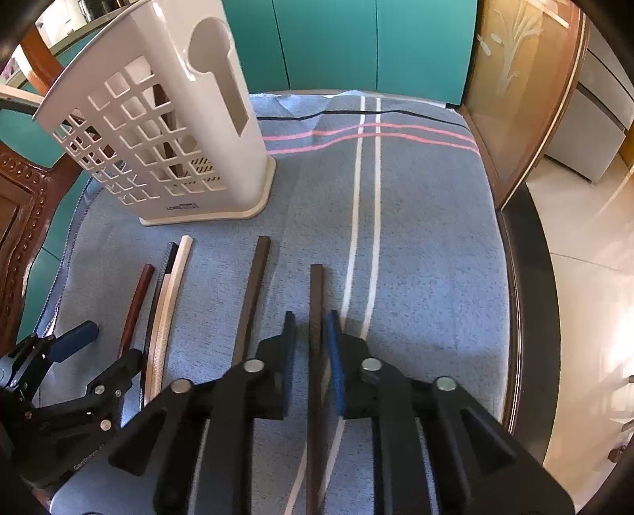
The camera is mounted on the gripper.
The estimated depth of point <333, 167> from the camera is 145 mm.
The distance of the outermost brown stick at <316, 301> from the blue cloth at <428, 246> is about 62 mm.
The distance between the lens and point <439, 168> is 130 mm.
The real-world distance between point <390, 189> and point <386, 266> is approximately 46 mm.
Looking at point <277, 296> and point <327, 378>, what sits nearer the lens is point <327, 378>.
